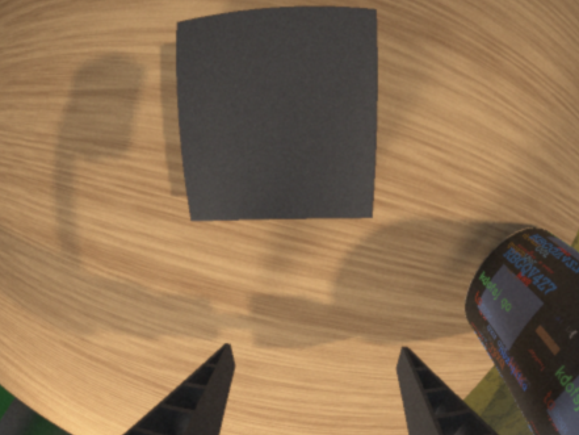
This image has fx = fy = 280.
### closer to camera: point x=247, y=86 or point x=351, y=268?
point x=247, y=86

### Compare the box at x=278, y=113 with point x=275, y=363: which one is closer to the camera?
the box at x=278, y=113

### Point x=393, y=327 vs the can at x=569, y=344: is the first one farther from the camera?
yes

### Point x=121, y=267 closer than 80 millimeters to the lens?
no

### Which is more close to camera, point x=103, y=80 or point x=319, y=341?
point x=103, y=80

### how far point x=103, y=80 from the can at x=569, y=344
218 millimeters

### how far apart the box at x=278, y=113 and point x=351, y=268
81 millimeters

